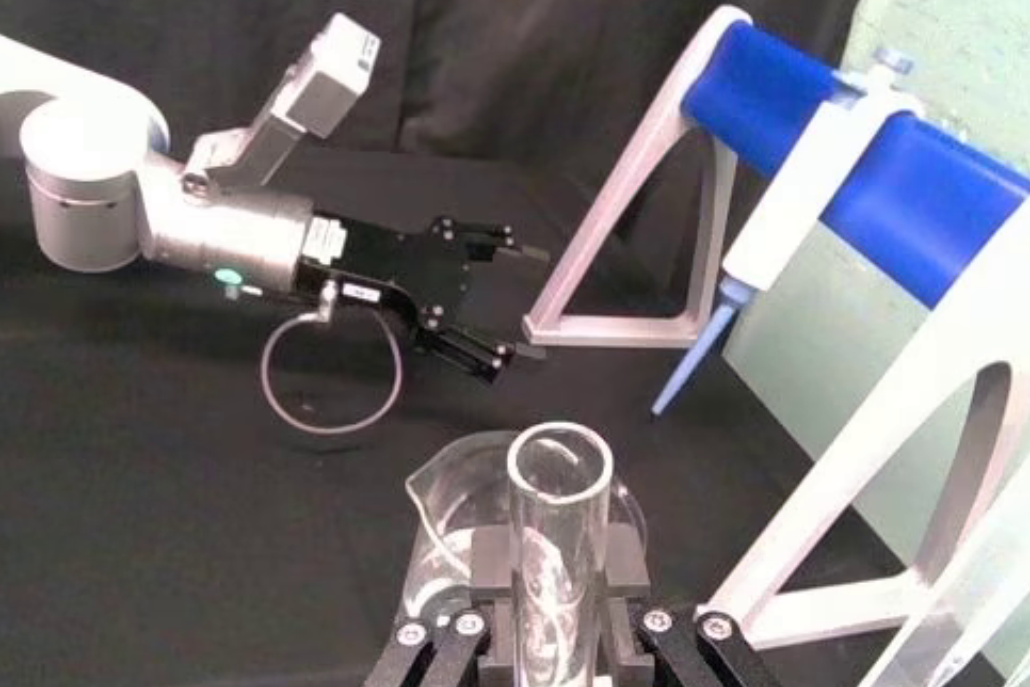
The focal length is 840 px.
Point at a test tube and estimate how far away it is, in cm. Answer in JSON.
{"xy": [557, 459], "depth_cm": 14.1}
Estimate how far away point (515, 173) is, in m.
0.958
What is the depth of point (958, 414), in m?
0.843
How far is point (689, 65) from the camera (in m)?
0.576
